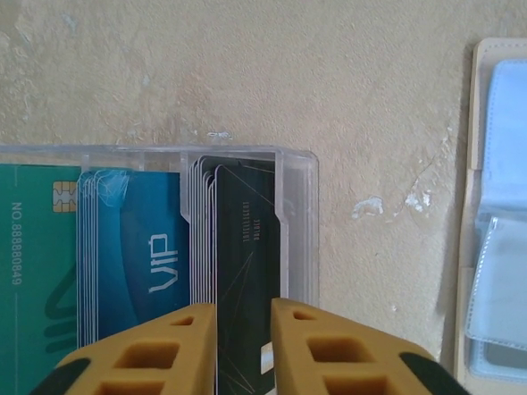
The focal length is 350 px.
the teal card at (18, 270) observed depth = 11.4 cm
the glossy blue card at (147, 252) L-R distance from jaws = left by 3.3 cm
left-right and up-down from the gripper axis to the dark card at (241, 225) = right by 0.0 cm, then up by 0.6 cm
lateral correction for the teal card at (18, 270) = left by 7.4 cm
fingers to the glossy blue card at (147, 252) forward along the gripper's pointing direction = 3.2 cm
